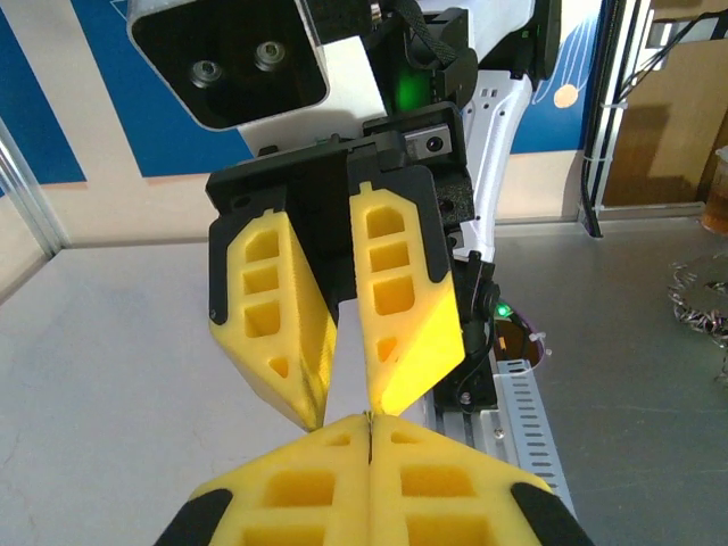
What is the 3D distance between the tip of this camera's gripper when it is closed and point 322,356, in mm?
43

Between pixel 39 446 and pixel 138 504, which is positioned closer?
pixel 138 504

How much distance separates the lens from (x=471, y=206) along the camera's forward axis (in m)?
0.169

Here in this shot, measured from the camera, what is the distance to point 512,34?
416 millimetres

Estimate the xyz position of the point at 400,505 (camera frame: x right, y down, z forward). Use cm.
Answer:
(0.5, 3.1, 6.0)

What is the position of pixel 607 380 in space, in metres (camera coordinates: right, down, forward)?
(0.278, 0.124, 0.507)

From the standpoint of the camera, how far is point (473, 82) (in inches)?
10.53

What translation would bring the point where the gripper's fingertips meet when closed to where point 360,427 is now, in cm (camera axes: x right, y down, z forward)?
(-0.2, -0.6, -0.9)

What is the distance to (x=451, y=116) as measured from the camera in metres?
0.156

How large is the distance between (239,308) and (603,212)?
787 mm

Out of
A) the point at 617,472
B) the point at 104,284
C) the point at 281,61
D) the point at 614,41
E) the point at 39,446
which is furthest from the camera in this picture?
the point at 104,284

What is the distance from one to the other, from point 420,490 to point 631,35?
0.719 meters

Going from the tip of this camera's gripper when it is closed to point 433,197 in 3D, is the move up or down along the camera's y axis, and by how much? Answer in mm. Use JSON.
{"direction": "up", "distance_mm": 57}

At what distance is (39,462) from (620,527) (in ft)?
1.962

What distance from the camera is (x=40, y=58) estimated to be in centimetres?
70.5

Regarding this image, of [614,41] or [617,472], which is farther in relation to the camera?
[614,41]

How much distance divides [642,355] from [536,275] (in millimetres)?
185

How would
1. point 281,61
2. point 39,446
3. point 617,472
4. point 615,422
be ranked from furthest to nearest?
point 39,446 > point 615,422 > point 617,472 > point 281,61

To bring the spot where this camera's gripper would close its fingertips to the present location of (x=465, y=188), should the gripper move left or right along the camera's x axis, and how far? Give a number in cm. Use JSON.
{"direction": "right", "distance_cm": 3.6}

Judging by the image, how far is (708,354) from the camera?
1.704 ft

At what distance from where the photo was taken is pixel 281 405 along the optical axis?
0.377 ft

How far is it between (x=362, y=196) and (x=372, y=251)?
0.021m

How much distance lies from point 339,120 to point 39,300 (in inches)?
32.05

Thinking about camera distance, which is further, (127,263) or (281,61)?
(127,263)

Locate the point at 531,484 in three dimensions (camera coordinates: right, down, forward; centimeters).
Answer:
(2.4, 3.1, 6.4)

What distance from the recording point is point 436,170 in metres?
0.166

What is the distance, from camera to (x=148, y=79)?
0.712m
